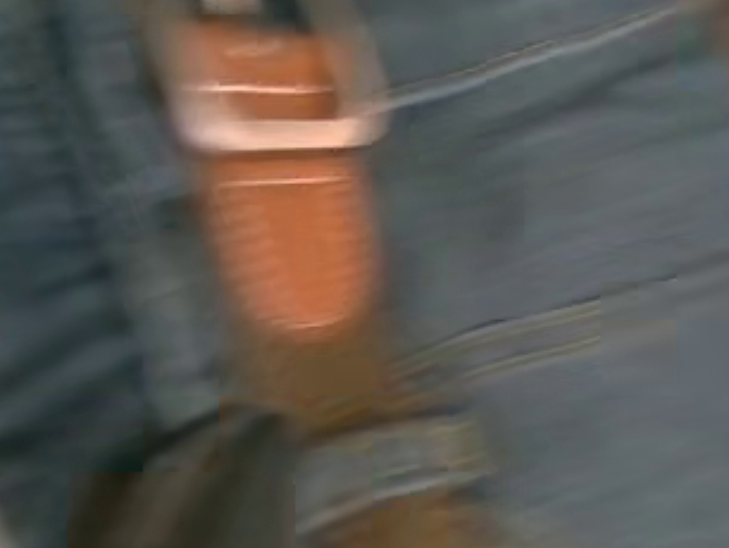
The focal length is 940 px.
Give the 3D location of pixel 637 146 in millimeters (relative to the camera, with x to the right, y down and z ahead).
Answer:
(68, -32, 228)

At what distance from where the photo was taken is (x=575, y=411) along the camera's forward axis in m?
0.21

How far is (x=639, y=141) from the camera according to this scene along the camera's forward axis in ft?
0.75

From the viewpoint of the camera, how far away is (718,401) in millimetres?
227

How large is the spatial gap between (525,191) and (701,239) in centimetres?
5.3

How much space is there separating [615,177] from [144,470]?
0.17 m

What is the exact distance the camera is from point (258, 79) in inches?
6.90

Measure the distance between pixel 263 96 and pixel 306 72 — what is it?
0.039 feet

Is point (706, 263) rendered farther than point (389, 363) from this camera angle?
Yes

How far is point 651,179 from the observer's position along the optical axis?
22.9cm

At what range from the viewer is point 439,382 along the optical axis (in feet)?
0.64

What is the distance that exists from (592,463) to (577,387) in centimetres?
1.8

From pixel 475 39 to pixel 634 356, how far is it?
3.30 inches

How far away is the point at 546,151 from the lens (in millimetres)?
220

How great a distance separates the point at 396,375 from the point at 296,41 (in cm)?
6.6

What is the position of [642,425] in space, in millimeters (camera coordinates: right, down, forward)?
(67, 37, 219)

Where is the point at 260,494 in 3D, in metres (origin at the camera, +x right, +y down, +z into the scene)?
(-0.009, 0.019, 0.081)

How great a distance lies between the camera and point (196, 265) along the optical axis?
6.54 inches

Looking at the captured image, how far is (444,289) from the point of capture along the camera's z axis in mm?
200
